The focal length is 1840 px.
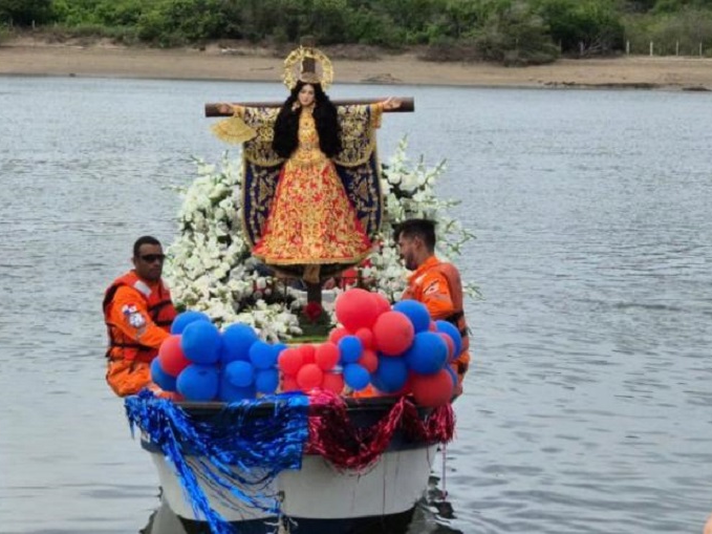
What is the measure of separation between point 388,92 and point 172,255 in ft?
203

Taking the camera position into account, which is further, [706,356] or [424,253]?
[706,356]

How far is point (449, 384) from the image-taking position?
33.0 feet

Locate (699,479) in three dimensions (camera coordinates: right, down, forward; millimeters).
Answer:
(2555, 1581, 13654)

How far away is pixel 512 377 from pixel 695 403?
1866 mm

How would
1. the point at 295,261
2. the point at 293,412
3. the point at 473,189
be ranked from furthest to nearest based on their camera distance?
the point at 473,189, the point at 295,261, the point at 293,412

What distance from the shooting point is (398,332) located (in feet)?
31.4

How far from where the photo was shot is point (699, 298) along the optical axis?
22871mm

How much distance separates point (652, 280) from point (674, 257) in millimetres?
2671

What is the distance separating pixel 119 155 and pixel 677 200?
15.1 metres

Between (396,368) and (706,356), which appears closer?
(396,368)

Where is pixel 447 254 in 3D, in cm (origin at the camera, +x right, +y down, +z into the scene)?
(67, -9, 1360)

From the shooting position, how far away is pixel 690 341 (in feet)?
64.7

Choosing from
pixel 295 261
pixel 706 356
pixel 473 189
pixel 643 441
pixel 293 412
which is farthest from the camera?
pixel 473 189

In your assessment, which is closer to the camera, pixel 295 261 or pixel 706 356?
pixel 295 261

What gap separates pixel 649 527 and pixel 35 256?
594 inches

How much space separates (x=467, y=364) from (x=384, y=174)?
2003 millimetres

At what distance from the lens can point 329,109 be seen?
12.1 m

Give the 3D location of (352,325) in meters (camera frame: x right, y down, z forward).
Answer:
(-0.02, 0.31, 9.74)

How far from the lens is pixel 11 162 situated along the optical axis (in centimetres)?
4335

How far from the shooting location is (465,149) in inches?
1993

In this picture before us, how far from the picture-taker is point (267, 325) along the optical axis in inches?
464

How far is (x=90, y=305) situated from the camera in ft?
70.2
